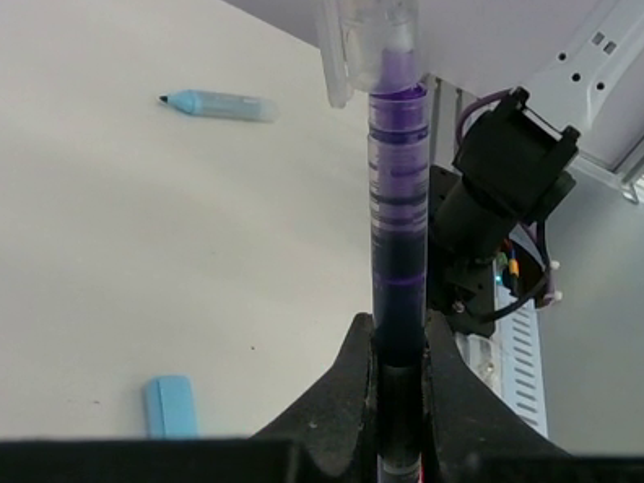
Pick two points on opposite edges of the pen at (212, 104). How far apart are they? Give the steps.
True span ≈ 10.2 cm
Edges: (159, 99), (278, 111)
Span in the image = sqrt((278 - 159)^2 + (111 - 99)^2) = 120 px
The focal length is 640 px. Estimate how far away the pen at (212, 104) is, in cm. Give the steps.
Distance = focal length * true span / span in the image = 640 * 10.2 / 120 = 54.4 cm
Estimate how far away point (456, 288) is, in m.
0.508
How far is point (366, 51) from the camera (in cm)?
9.3
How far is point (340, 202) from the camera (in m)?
0.539
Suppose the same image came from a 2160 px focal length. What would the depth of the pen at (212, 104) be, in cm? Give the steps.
Distance = focal length * true span / span in the image = 2160 * 10.2 / 120 = 183.6 cm
